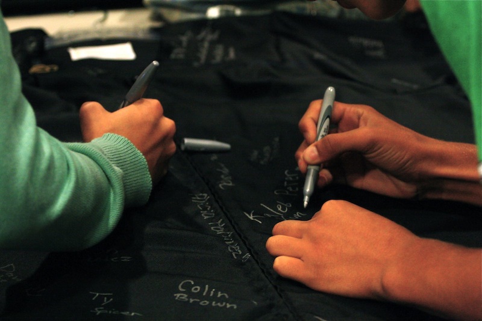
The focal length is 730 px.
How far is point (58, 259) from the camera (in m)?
0.663
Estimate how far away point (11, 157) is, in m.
0.556
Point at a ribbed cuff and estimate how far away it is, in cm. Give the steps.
Pixel: (123, 163)
Endpoints: (96, 138), (149, 195)
Apparent span = √((149 - 96)² + (195 - 138)²) = 78 px
Actual span ≈ 7.5 cm
Distance = focal length × actual span / apparent span = 730 × 7.5 / 78 = 70.2 cm
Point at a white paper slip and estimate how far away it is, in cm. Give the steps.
Pixel: (103, 52)
Endpoints: (68, 53), (134, 51)
Apparent span = √((134 - 68)² + (53 - 51)²) = 66 px
Actual span ≈ 9.1 cm
Distance = focal length × actual span / apparent span = 730 × 9.1 / 66 = 100.7 cm
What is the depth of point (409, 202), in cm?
75.0
